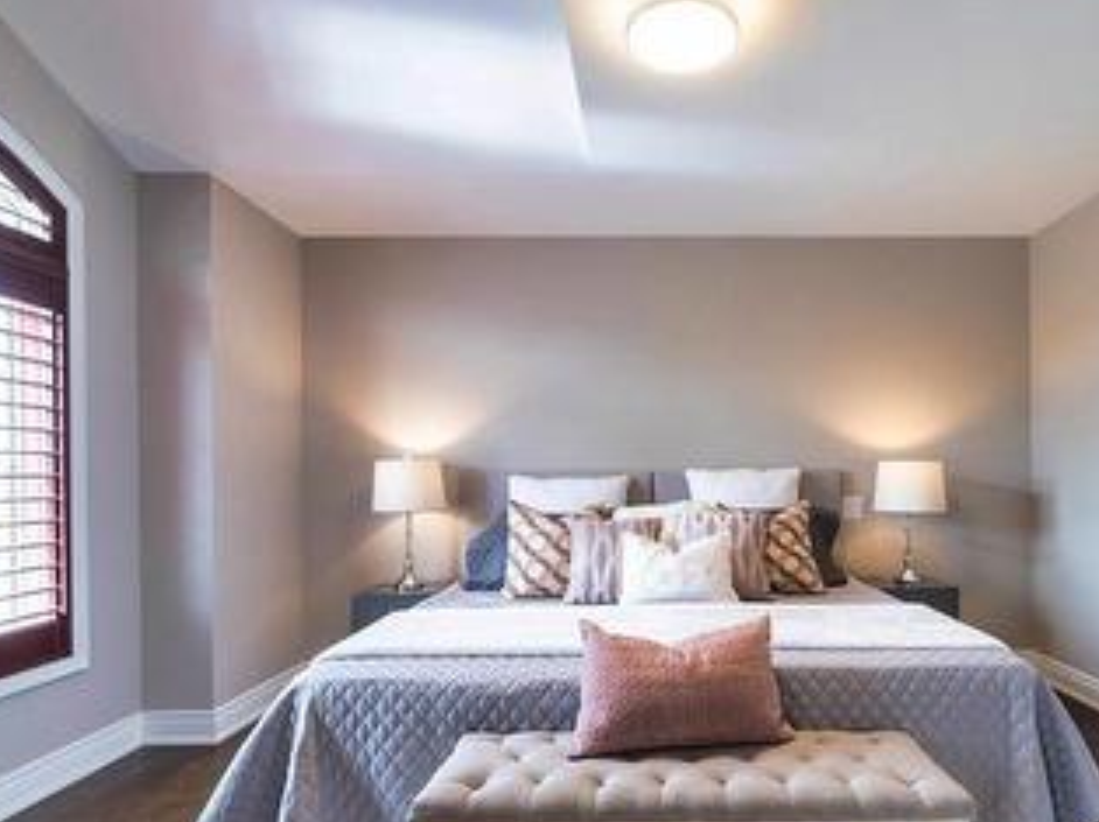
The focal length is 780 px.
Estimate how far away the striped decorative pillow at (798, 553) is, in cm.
320.9
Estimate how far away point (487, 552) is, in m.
3.424
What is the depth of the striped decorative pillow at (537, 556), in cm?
314.6
